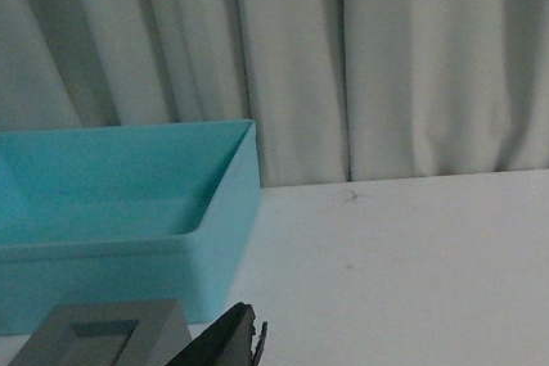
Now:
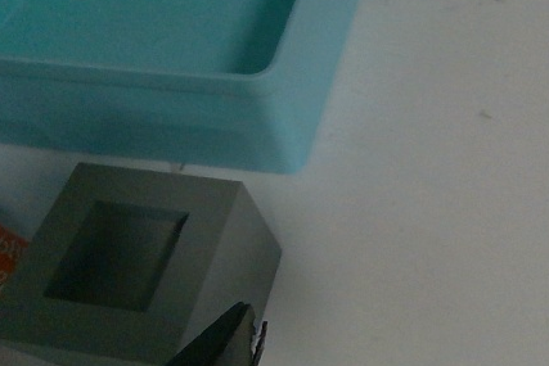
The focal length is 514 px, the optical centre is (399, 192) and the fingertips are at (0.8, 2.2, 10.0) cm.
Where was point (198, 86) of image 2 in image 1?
[142, 248]
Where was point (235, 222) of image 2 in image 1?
[172, 324]
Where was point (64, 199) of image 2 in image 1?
[44, 326]
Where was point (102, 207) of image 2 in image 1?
[71, 329]
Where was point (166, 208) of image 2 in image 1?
[122, 319]
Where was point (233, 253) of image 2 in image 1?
[169, 346]
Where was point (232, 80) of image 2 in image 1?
[168, 239]
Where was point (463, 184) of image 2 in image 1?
[337, 309]
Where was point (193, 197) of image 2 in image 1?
[142, 310]
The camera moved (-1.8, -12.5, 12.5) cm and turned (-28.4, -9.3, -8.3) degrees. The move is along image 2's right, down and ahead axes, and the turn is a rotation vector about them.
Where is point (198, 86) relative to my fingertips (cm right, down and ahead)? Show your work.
Match in image 1: (142, 248)
Lens distortion: small
Without the rotation = (142, 248) rotated by (28.4, 9.3, 8.3) degrees = (237, -46)
Parallax in y = -46 - 86 = -132 px
Pixels from centre = -46 - 192 = -238 px
Depth = (focal length × move down - pixels from centre × move ahead) / parallax = (514 × (-12.5) - (-238) × 12.5) / (-132) = (-6425 - (-2975)) / (-132) = -3450 / (-132) = 26.1 cm
Right of the camera = (x - centre x) × depth / focal length = (198 - 399) × 26.1 / 514 = -10.2 cm
Down from the camera = (y - centre y) × depth / focal length = (86 - 192) × 26.1 / 514 = -5.4 cm
From the fingertips = (right, down, depth) - fingertips = (-10.2, -5.4, 26.1) - (0.8, 2.2, 10.0) = (-11.0, -7.6, 16.1) cm
Is that point where the fingertips would close? no
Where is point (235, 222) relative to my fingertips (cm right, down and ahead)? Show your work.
Match in image 1: (172, 324)
Lens distortion: small
Without the rotation = (172, 324) rotated by (28.4, 9.3, 8.3) degrees = (267, 37)
Parallax in y = 37 - 222 = -185 px
Pixels from centre = 37 - 192 = -155 px
Depth = (focal length × move down - pixels from centre × move ahead) / parallax = (514 × (-12.5) - (-155) × 12.5) / (-185) = (-6425 - (-1937.5)) / (-185) = -4487.5 / (-185) = 24.3 cm
Right of the camera = (x - centre x) × depth / focal length = (235 - 399) × 24.3 / 514 = -7.8 cm
Down from the camera = (y - centre y) × depth / focal length = (222 - 192) × 24.3 / 514 = 1.4 cm
From the fingertips = (right, down, depth) - fingertips = (-7.8, 1.4, 24.3) - (0.8, 2.2, 10.0) = (-8.6, -0.8, 14.3) cm
Is that point where the fingertips would close? no
